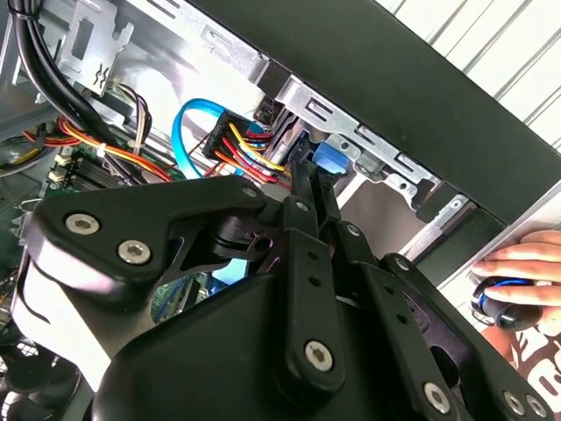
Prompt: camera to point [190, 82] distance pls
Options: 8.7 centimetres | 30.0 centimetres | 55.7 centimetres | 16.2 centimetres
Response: 30.0 centimetres

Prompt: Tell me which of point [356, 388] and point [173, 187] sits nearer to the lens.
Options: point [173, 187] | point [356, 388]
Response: point [356, 388]

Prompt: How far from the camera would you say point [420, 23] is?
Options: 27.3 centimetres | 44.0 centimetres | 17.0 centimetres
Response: 27.3 centimetres

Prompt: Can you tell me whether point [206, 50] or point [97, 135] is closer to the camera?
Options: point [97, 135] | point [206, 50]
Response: point [206, 50]

